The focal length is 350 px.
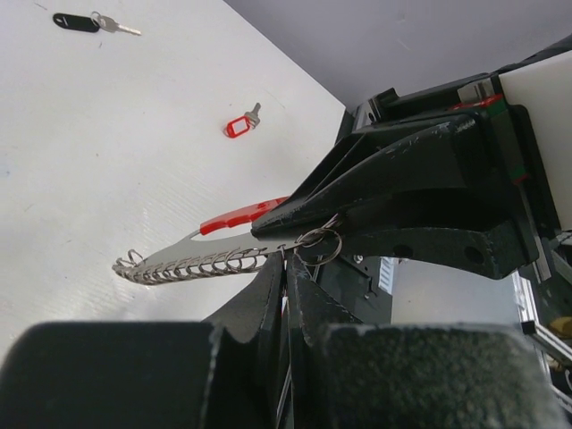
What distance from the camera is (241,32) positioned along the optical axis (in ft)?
1.989

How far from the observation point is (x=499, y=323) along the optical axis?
66.6 cm

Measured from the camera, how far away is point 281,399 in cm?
36.3

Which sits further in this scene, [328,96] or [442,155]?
[328,96]

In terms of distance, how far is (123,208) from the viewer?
350 mm

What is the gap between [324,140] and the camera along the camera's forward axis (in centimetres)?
61.0

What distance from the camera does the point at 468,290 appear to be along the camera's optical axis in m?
0.655

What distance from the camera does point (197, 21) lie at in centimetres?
54.7

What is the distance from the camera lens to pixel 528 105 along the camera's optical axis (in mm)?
109

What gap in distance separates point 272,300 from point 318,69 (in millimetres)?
709

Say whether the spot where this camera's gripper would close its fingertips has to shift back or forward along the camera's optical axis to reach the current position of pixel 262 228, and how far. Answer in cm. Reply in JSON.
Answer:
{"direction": "forward", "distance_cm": 4.2}

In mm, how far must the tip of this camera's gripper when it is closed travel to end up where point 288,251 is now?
24

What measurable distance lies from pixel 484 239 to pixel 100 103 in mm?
408

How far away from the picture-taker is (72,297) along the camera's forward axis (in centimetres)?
29.2

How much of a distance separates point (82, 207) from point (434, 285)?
0.535 metres

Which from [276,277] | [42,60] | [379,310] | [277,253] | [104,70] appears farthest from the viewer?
[379,310]

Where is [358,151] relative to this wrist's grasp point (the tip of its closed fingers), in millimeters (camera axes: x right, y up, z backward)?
(39, 53, -33)

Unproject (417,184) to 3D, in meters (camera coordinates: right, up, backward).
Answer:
(0.049, 0.013, -0.132)

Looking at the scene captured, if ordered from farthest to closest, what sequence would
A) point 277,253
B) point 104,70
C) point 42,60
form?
point 104,70, point 42,60, point 277,253

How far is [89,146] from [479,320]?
2.179 feet

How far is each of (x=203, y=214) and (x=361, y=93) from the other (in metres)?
0.491

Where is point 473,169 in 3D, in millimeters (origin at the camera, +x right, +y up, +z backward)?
(61, 17, -114)

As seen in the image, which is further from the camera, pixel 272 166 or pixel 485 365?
pixel 272 166

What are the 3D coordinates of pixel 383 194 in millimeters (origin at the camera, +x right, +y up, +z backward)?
(40, 11, -147)

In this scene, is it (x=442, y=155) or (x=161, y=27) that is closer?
(x=442, y=155)

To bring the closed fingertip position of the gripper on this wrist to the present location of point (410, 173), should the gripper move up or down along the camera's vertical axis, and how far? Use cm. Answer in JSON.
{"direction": "up", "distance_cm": 3.5}

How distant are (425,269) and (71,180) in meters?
0.537
